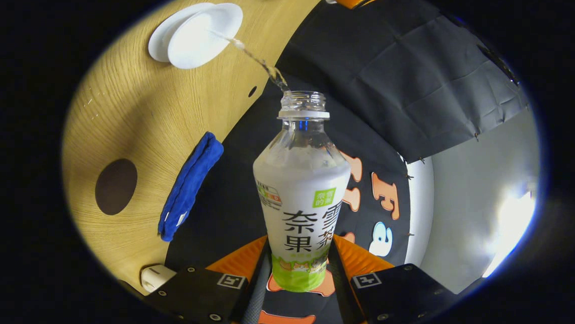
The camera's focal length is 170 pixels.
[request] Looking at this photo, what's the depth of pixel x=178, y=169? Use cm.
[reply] 34.3 cm
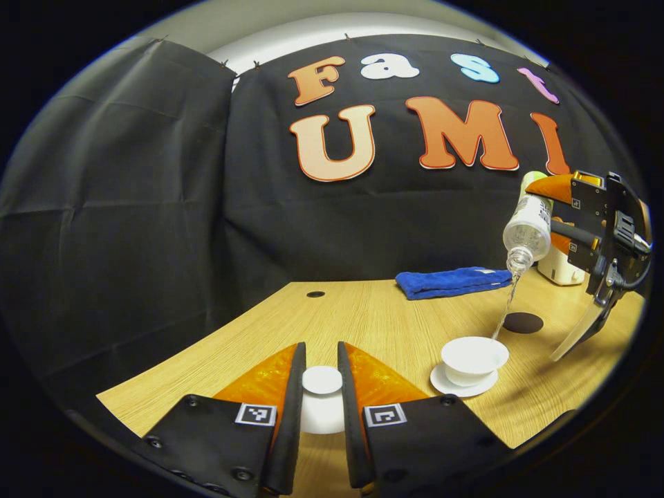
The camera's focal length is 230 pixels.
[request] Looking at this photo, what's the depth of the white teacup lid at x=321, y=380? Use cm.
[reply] 9.7 cm
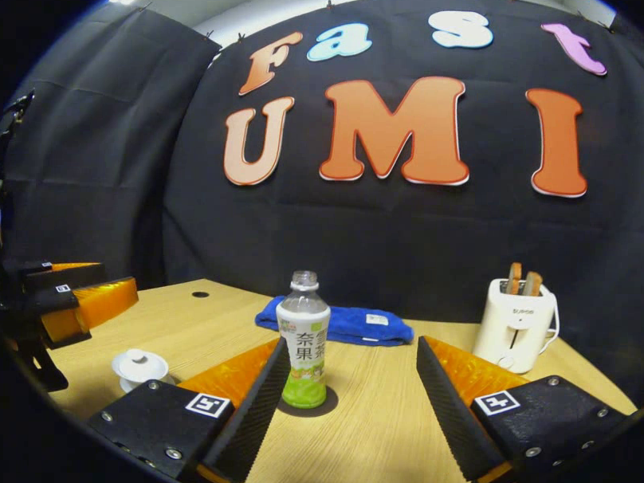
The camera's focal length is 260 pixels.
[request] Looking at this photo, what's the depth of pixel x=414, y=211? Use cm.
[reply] 53.0 cm
